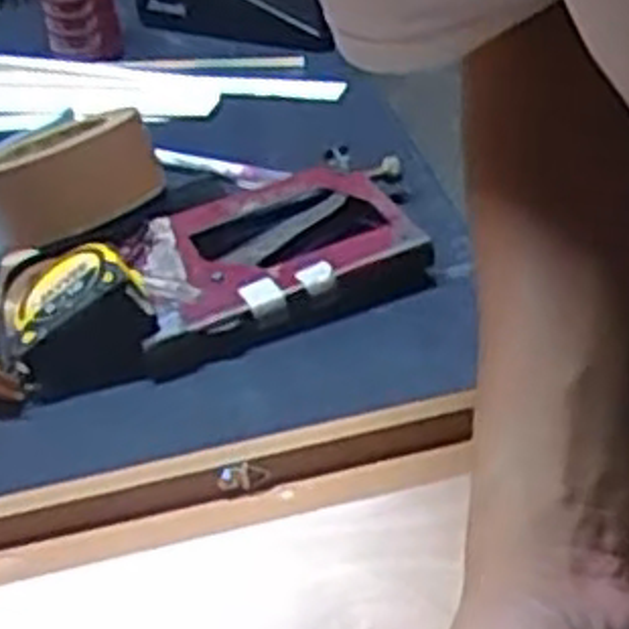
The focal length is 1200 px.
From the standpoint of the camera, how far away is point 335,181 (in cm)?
71.4

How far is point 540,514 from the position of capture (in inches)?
14.40

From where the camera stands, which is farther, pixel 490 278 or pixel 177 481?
pixel 177 481

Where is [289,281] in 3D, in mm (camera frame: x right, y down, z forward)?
(-13, -18, 631)

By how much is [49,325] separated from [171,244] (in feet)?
0.325

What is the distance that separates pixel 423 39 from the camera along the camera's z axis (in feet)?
1.376

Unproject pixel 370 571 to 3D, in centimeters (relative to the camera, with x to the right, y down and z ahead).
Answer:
(2.2, 9.8, 46.9)

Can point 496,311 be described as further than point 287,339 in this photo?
No

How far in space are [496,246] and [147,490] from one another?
0.629 ft

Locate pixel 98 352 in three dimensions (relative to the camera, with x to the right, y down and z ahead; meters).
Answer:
(-0.107, 0.018, 0.601)

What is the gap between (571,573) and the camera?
1.175ft

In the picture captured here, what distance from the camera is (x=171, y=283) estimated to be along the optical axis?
0.646 m

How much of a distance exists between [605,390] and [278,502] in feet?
0.567

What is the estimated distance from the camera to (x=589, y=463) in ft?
1.234

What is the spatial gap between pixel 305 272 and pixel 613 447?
277mm

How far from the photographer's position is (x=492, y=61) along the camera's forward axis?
442mm

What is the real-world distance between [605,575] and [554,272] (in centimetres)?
9.8

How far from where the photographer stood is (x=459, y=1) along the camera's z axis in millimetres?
397

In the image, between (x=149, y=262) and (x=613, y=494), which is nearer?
(x=613, y=494)

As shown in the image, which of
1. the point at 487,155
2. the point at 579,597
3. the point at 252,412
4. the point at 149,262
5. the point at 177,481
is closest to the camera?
the point at 579,597

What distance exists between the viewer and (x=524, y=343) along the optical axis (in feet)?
1.291

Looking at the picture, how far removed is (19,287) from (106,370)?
3.61 inches

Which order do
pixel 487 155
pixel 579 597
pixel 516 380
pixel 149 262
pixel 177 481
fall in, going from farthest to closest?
pixel 149 262
pixel 177 481
pixel 487 155
pixel 516 380
pixel 579 597
